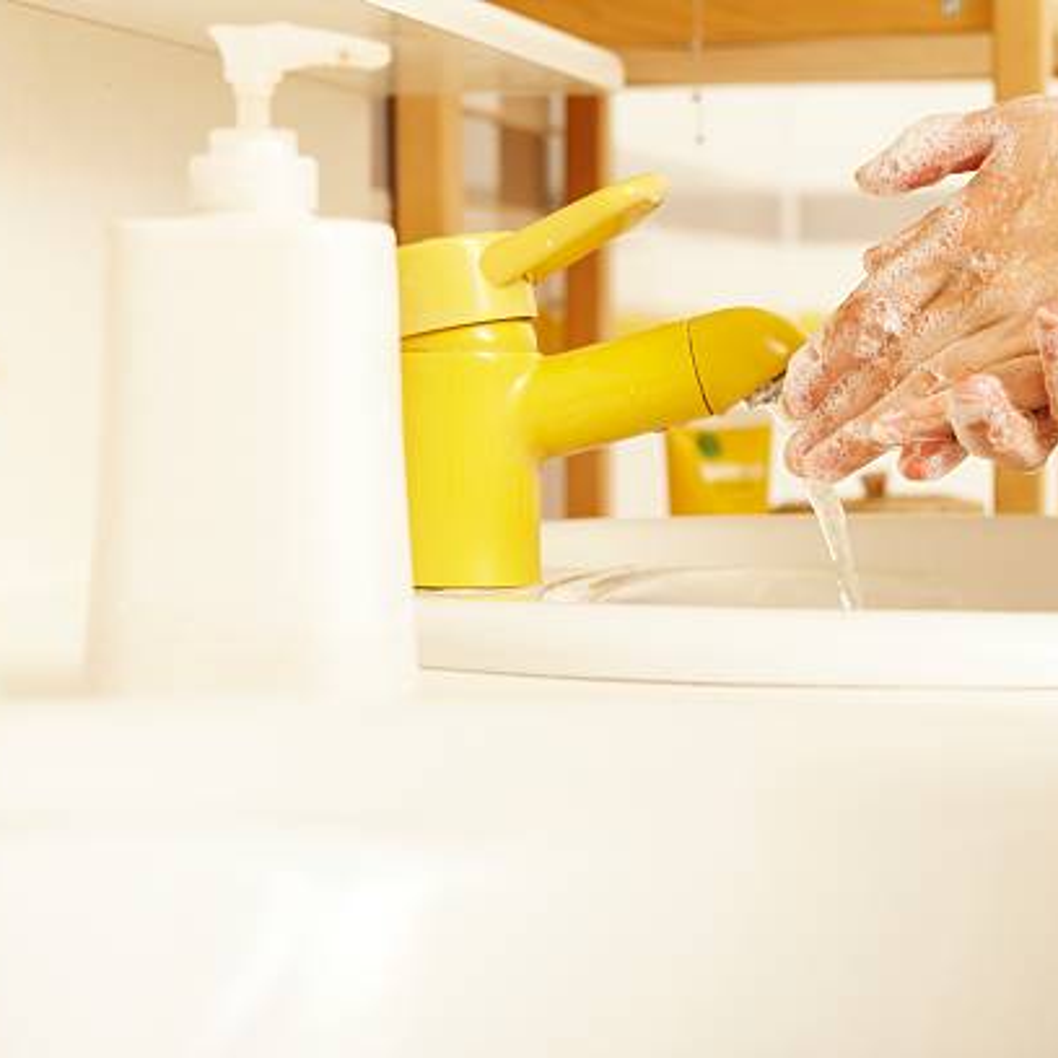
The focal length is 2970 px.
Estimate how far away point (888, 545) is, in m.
1.323
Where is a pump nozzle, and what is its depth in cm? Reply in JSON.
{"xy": [252, 136], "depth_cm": 81.8}
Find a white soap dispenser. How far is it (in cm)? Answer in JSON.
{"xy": [255, 423], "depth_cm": 81.6}
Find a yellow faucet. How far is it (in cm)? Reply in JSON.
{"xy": [535, 392], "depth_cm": 110.6}
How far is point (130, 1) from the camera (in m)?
1.091
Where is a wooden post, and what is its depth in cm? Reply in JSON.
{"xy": [584, 283], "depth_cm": 174.5}
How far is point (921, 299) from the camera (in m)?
1.158
